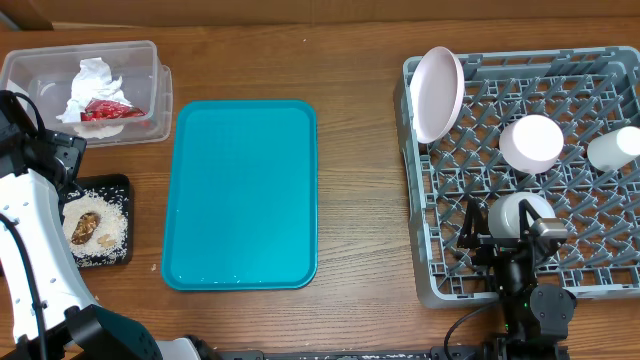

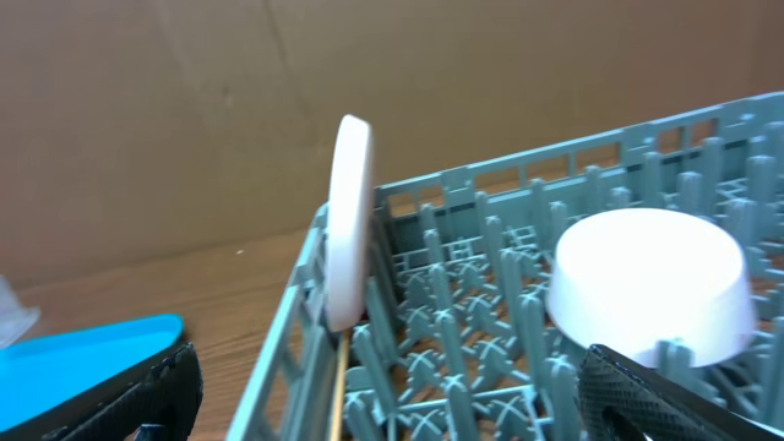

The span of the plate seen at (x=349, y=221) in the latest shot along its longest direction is 162 mm.
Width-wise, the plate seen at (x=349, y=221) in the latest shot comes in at 28 mm.
